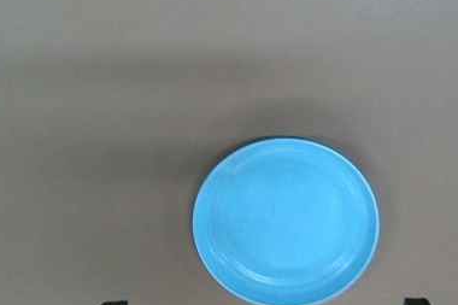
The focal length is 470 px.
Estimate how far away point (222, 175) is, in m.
0.49
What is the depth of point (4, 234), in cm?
52.1
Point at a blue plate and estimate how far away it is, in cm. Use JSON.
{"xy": [287, 215], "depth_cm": 51.2}
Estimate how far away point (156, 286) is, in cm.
54.0
